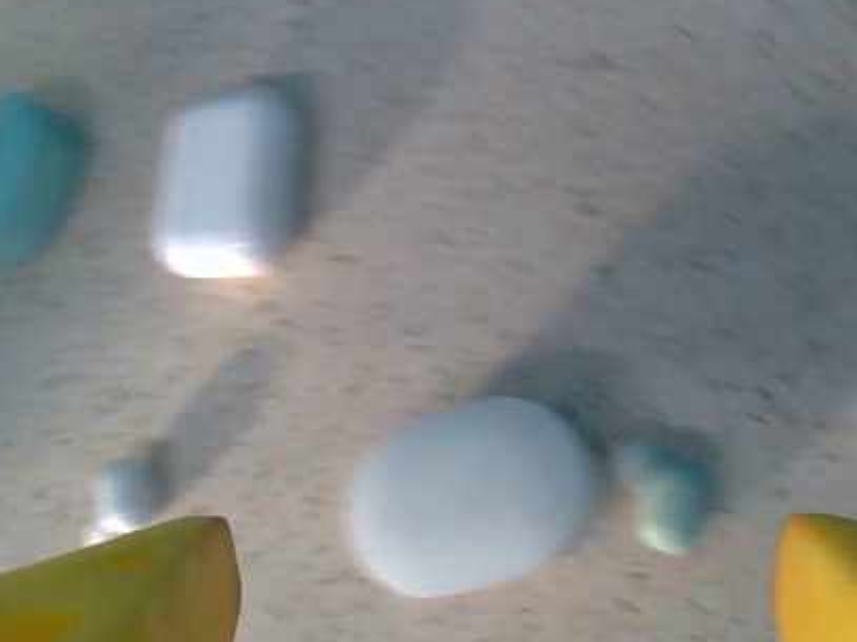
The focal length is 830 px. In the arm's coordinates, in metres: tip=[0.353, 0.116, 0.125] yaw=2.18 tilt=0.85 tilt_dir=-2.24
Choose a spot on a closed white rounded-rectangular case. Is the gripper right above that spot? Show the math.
Closed white rounded-rectangular case: at (230, 177)
Spot straight below the gripper: (649, 551)
Gap right in the image ~ -0.112 m
Gap up in the image ~ 0.104 m
Image right, in the arm's axes = (cos(yaw), sin(yaw)) = (cos(2.18), sin(2.18)) = (-0.572, 0.820)
Image up, in the arm's axes = (-sin(yaw), cos(yaw)) = (-0.820, -0.572)
Move = gap right * image right + gap up * image up = -0.112 * (-0.572, 0.820) + 0.104 * (-0.820, -0.572) = (-0.021, -0.151) m
Target = tip + move = (0.353, 0.116) + (-0.021, -0.151) = (0.332, -0.035) m
Distance to move = sqrt((-0.021)**2 + (-0.151)**2) = 0.152 m
Lined up (within 0.02 m)? 0.152 >= 0.02, so no
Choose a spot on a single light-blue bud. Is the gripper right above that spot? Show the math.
Single light-blue bud: at (668, 493)
Spot straight below the gripper: (649, 551)
Gap right in the image ~ 0.004 m
Gap up in the image ~ 0.013 m
Image right, in the arm's axes = (cos(yaw), sin(yaw)) = (cos(2.18), sin(2.18)) = (-0.572, 0.820)
Image up, in the arm's axes = (-sin(yaw), cos(yaw)) = (-0.820, -0.572)
Move = gap right * image right + gap up * image up = 0.004 * (-0.572, 0.820) + 0.013 * (-0.820, -0.572) = (-0.013, -0.004) m
Target = tip + move = (0.353, 0.116) + (-0.013, -0.004) = (0.340, 0.112) m
Distance to move = sqrt((-0.013)**2 + (-0.004)**2) = 0.014 m
Lined up (within 0.02 m)? 0.014 < 0.02, so yes
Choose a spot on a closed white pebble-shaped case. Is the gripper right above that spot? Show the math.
Closed white pebble-shaped case: at (468, 493)
Spot straight below the gripper: (649, 551)
Gap right in the image ~ -0.037 m
Gap up in the image ~ 0.013 m
Image right, in the arm's axes = (cos(yaw), sin(yaw)) = (cos(2.18), sin(2.18)) = (-0.572, 0.820)
Image up, in the arm's axes = (-sin(yaw), cos(yaw)) = (-0.820, -0.572)
Move = gap right * image right + gap up * image up = -0.037 * (-0.572, 0.820) + 0.013 * (-0.820, -0.572) = (0.011, -0.038) m
Target = tip + move = (0.353, 0.116) + (0.011, -0.038) = (0.364, 0.078) m
Distance to move = sqrt(0.011**2 + (-0.038)**2) = 0.040 m
Lined up (within 0.02 m)? 0.040 >= 0.02, so no
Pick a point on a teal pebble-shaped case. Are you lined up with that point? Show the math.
Teal pebble-shaped case: at (5, 175)
Spot straight below the gripper: (649, 551)
Gap right in the image ~ -0.201 m
Gap up in the image ~ 0.118 m
Image right, in the arm's axes = (cos(yaw), sin(yaw)) = (cos(2.18), sin(2.18)) = (-0.572, 0.820)
Image up, in the arm's axes = (-sin(yaw), cos(yaw)) = (-0.820, -0.572)
Move = gap right * image right + gap up * image up = -0.201 * (-0.572, 0.820) + 0.118 * (-0.820, -0.572) = (0.018, -0.232) m
Target = tip + move = (0.353, 0.116) + (0.018, -0.232) = (0.371, -0.116) m
Distance to move = sqrt(0.018**2 + (-0.232)**2) = 0.233 m
Lined up (within 0.02 m)? 0.233 >= 0.02, so no
